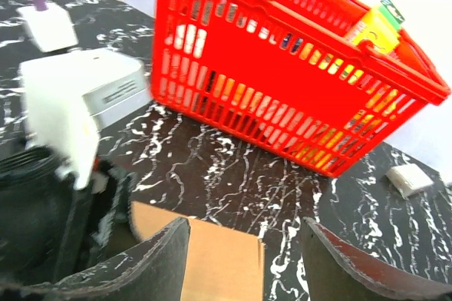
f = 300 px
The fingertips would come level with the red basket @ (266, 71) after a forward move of 0.330 m.
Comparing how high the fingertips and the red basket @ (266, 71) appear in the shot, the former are lower.
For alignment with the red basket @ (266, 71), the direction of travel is right.
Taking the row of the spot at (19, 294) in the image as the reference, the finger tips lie above it.
